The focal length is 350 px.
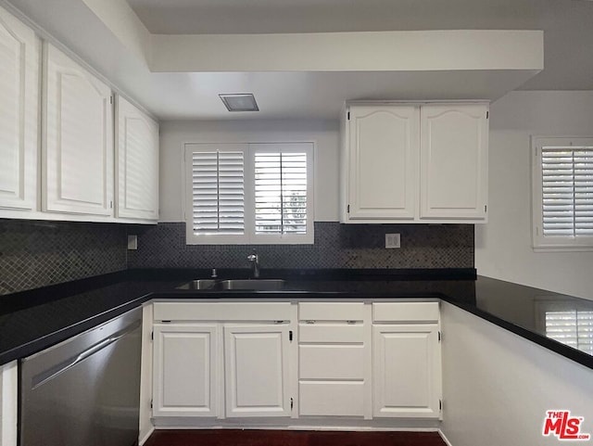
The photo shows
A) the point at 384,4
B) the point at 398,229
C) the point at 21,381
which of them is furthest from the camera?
the point at 398,229

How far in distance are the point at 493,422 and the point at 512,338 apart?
433 millimetres

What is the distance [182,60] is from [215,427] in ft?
7.28

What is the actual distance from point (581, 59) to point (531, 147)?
26.7 inches

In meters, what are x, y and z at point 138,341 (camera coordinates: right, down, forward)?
(-0.91, 0.68, 2.02)

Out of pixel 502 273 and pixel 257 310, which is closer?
pixel 257 310

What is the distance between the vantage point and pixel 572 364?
1091 millimetres

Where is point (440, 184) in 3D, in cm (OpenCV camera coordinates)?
(99, -26, 242)

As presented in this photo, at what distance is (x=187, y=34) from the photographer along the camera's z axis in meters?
1.94

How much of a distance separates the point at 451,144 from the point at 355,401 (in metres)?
1.80

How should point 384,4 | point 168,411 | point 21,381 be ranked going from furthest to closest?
point 168,411 > point 384,4 > point 21,381

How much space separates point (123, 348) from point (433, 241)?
2265 millimetres

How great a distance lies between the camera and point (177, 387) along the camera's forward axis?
2158 mm

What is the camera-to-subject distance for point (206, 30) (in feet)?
6.29

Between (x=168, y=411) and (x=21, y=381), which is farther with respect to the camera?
(x=168, y=411)

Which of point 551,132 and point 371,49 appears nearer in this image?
point 371,49

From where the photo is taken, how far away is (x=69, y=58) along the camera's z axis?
5.53ft

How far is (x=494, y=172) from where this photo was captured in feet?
9.31

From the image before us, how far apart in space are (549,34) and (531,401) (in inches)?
78.8

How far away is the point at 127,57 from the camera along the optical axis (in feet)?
5.86

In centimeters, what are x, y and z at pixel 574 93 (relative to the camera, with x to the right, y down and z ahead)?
(226, -106, 287)

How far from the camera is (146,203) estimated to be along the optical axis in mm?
2598

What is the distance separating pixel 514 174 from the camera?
2.83m
